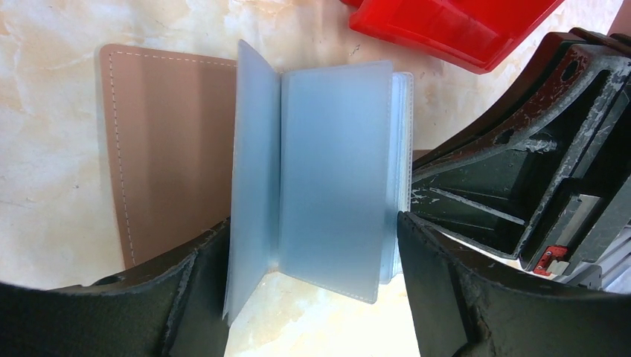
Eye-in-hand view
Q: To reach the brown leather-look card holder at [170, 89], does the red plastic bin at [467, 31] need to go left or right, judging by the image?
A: Left
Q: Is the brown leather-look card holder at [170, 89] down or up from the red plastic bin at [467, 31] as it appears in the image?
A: Down
